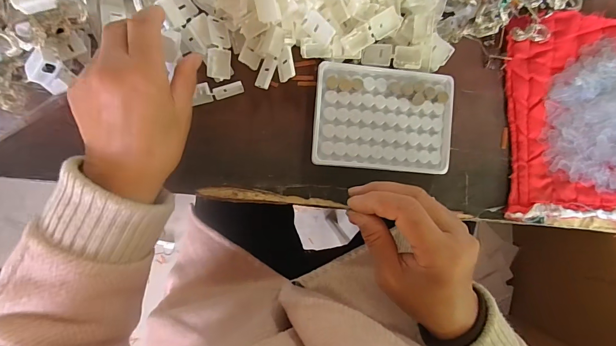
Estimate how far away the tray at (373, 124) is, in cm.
33.4
